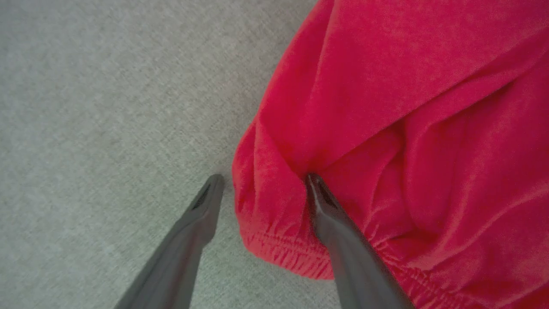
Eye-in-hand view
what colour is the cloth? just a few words bright red
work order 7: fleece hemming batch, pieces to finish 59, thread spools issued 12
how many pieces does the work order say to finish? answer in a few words 59 pieces
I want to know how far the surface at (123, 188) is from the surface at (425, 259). 149 millimetres
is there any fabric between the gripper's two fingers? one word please yes
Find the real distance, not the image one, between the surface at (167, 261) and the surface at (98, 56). 105 millimetres
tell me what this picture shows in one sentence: a gripper with two dark fingers is pinching the edge of a crumpled red cloth lying on a plain grey surface.
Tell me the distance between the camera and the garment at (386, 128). 100 millimetres
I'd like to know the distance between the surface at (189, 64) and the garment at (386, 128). 99 millimetres
